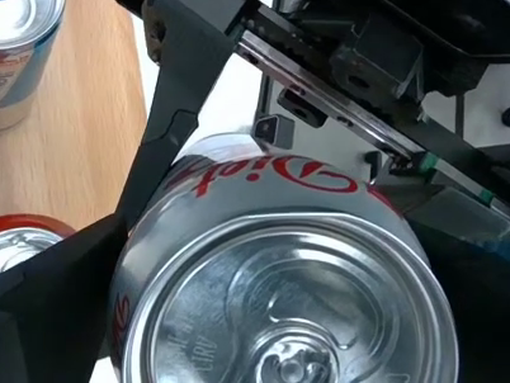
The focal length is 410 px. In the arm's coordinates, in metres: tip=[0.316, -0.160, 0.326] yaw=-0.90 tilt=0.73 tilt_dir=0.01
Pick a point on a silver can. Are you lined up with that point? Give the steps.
Silver can: pixel (277, 288)
Spot straight below the gripper: (249, 230)
Error right in the image ≈ -0.017 m, ignoring height (the point only appears right of the landing spot because of the viewpoint)
Error up in the image ≈ -0.011 m
Image right, in the arm's axes = (cos(yaw), sin(yaw)) = (cos(-0.90), sin(-0.90)) = (0.622, -0.783)
Image up, in the arm's axes = (-sin(yaw), cos(yaw)) = (0.783, 0.622)
Move = error right * image right + error up * image up = -0.017 * (0.622, -0.783) + (-0.011) * (0.783, 0.622) = (-0.019, 0.006) m
Target = tip + move = (0.316, -0.160) + (-0.019, 0.006) = (0.297, -0.154) m
Distance to move = sqrt((-0.019)^2 + 0.006^2) = 0.01992 m
Lined up (within 0.02 m)? 0.01992 < 0.02, so yes
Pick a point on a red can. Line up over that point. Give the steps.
Red can: pixel (12, 237)
Spot straight below the gripper: (249, 230)
Error right in the image ≈ -0.054 m
Error up in the image ≈ -0.001 m
Image right, in the arm's axes = (cos(yaw), sin(yaw)) = (cos(-0.90), sin(-0.90)) = (0.622, -0.783)
Image up, in the arm's axes = (-sin(yaw), cos(yaw)) = (0.783, 0.622)
Move = error right * image right + error up * image up = -0.054 * (0.622, -0.783) + (-0.001) * (0.783, 0.622) = (-0.034, 0.042) m
Target = tip + move = (0.316, -0.160) + (-0.034, 0.042) = (0.282, -0.118) m
Distance to move = sqrt((-0.034)^2 + 0.042^2) = 0.054 m
Already lined up (within 0.02 m)? 0.054 >= 0.02, so no
